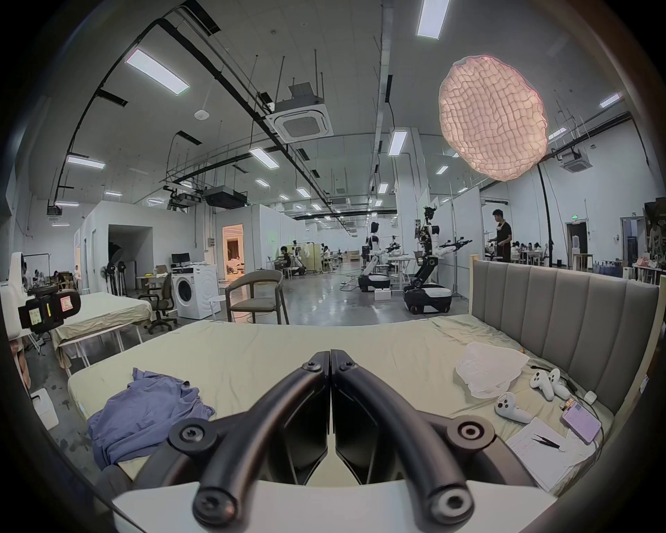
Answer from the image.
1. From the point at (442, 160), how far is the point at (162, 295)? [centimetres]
963.0 cm
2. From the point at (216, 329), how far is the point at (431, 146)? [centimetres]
831.7 cm
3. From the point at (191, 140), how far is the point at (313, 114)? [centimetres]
535.6 cm
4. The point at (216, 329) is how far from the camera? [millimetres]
1113 mm
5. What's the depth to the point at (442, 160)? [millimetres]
6670 mm
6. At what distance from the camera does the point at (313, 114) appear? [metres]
2.655 m
